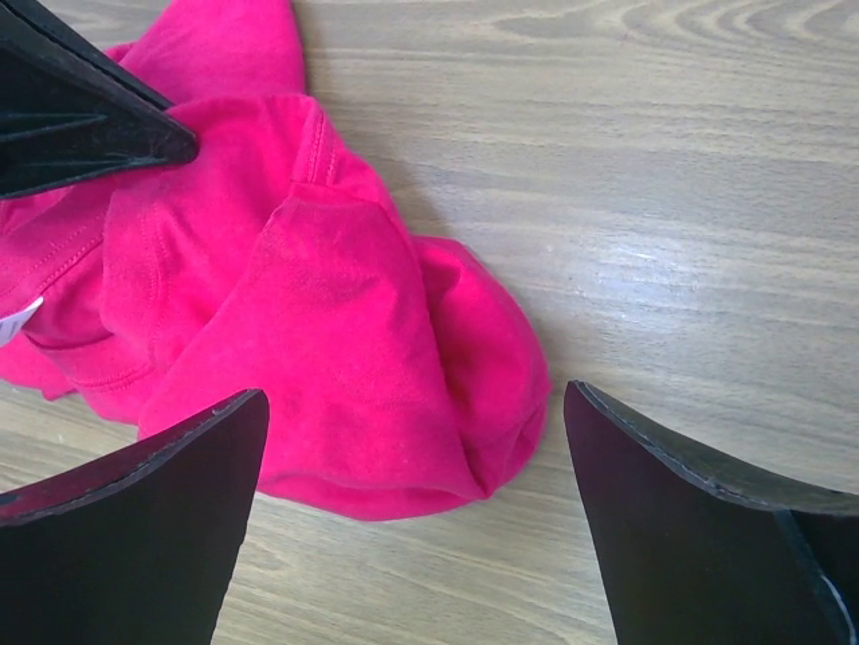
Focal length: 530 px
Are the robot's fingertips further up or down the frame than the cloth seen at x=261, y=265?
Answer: down
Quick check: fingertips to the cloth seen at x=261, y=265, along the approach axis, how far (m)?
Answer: 0.063 meters
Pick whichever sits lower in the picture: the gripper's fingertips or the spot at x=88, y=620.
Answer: the spot at x=88, y=620
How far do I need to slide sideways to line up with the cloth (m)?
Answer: 0.058 meters left
